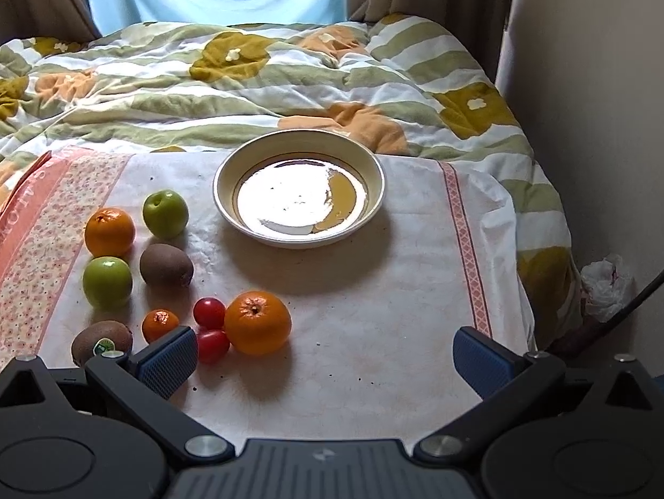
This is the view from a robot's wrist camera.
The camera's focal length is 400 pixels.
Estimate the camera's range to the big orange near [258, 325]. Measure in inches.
12.7 inches

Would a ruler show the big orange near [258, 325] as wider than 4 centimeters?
Yes

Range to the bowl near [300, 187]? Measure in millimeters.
486 millimeters

